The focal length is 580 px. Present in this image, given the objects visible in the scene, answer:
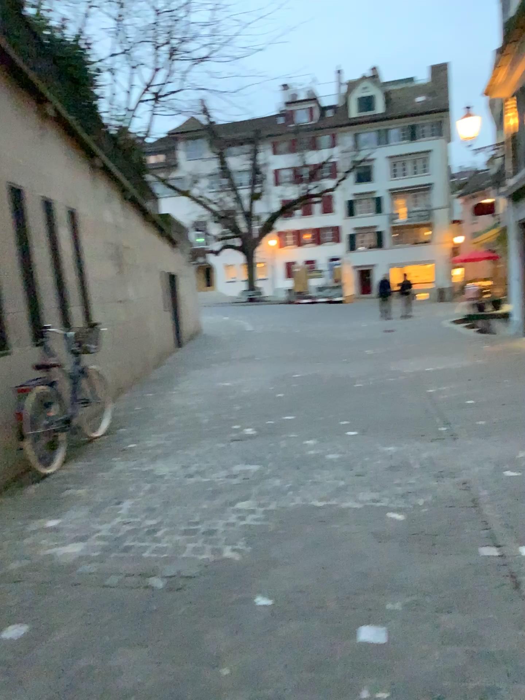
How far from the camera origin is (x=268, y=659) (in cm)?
218

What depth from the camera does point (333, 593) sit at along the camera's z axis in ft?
8.61

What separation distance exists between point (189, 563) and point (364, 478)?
5.34 feet

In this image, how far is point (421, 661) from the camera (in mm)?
2145

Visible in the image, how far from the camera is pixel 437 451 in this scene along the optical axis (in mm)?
4688

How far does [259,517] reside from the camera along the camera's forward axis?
3.53 meters

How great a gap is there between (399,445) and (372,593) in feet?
7.73

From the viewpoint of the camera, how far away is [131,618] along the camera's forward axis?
2484 mm

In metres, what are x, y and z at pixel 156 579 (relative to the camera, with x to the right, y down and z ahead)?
(-0.51, 1.15, 2.81)

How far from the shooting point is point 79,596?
8.75 feet

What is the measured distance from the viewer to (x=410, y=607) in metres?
2.50

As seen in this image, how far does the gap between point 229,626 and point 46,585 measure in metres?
0.97

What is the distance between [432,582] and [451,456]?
1.99 meters

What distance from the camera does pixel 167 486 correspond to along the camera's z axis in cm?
411

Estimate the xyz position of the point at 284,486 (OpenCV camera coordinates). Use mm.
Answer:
(160, 1003, 4035)

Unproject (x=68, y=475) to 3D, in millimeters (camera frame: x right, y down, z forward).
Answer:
(-1475, 1020, 4438)
